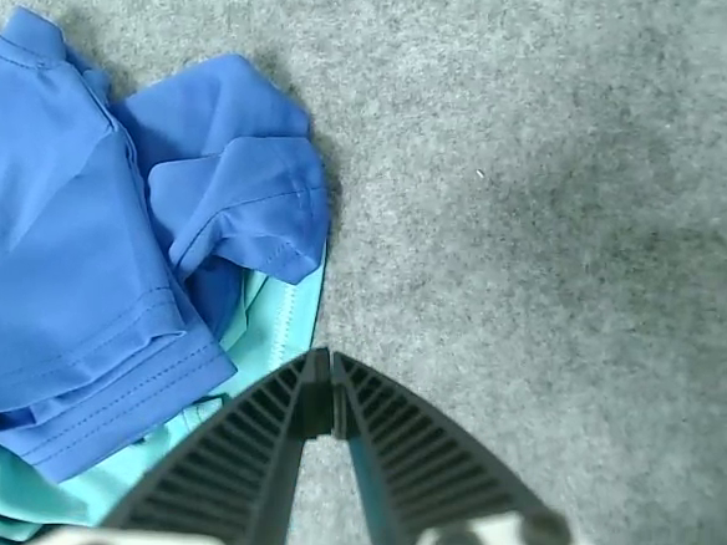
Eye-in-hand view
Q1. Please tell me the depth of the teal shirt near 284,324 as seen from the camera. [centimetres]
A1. 17.4cm

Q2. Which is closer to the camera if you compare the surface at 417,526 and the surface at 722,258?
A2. the surface at 417,526

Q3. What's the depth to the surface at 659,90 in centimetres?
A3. 17.0cm

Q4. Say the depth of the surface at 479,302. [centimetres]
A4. 17.6cm

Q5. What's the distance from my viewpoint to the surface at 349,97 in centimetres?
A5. 18.2cm

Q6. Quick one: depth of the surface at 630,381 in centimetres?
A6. 17.1cm

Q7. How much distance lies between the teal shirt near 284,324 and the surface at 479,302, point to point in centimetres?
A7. 6.1cm

